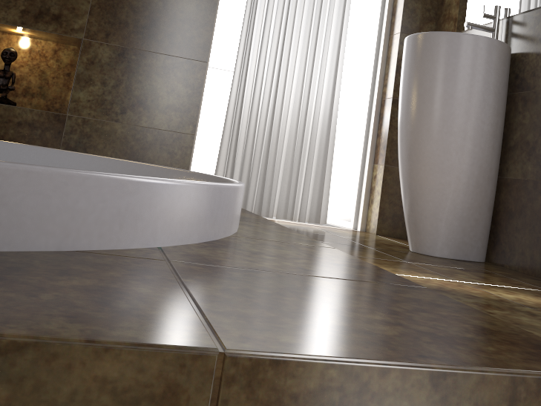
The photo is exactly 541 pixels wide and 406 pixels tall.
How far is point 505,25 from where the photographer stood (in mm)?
2749

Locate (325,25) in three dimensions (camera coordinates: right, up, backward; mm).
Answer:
(282, 902, -3195)

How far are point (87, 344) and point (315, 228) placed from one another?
282cm

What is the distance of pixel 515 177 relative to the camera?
103 inches

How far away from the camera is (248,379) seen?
0.45 m

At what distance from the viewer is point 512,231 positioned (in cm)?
262

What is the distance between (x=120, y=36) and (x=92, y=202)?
94.4 inches

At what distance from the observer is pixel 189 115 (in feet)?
10.1

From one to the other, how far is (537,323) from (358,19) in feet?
8.63

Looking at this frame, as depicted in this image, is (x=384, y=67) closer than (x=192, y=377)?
No

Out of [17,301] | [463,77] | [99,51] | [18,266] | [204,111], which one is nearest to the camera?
[17,301]

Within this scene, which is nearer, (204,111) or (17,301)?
(17,301)

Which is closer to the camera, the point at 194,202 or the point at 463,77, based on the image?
the point at 194,202

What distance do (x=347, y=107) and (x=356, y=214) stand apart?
64 cm

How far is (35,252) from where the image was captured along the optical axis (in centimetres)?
69

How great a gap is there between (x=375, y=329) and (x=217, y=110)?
513 centimetres

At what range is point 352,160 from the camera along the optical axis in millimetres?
3647

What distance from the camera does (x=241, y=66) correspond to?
10.1 ft

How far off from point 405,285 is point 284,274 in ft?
0.54

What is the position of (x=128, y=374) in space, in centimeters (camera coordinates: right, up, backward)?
(-9, -10, -43)

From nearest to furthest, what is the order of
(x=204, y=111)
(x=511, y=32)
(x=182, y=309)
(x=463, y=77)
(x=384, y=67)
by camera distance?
(x=182, y=309)
(x=463, y=77)
(x=511, y=32)
(x=384, y=67)
(x=204, y=111)

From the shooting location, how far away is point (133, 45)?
298cm

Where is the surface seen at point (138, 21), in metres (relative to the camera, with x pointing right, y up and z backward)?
(-0.63, 0.86, -2.97)
